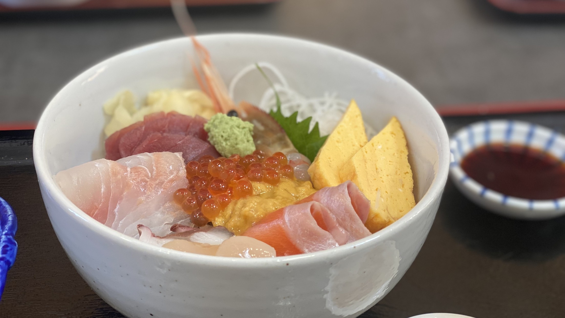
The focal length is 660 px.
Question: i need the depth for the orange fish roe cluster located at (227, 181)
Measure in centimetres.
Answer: about 30.1 centimetres

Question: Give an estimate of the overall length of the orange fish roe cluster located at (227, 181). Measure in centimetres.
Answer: about 5.4 centimetres

